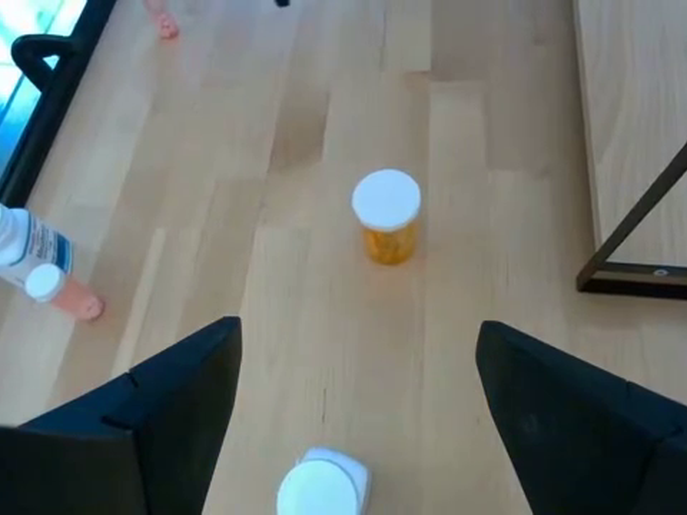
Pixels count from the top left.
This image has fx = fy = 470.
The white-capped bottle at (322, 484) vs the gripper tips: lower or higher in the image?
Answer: lower
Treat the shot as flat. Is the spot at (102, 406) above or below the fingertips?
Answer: below
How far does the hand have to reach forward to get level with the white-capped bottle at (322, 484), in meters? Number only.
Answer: 0.077
